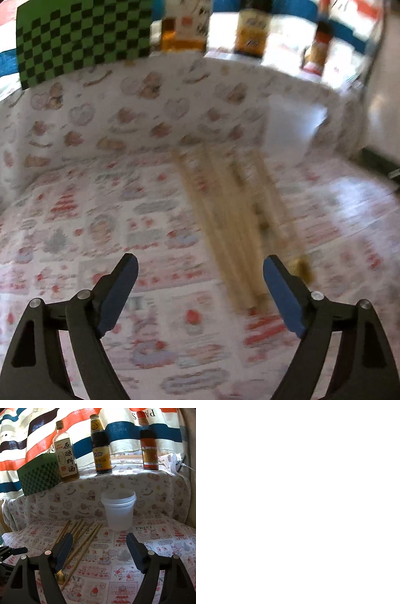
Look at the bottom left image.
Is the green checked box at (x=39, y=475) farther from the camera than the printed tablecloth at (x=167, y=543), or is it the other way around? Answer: The green checked box, it's more distant.
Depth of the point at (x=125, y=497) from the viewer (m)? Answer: That's 0.290 m.
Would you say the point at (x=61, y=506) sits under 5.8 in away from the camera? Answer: No
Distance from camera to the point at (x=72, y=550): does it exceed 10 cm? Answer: Yes
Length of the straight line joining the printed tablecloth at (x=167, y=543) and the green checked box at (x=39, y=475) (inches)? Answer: approx 17.6 in
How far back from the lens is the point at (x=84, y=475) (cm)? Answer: That's 36.9 cm.
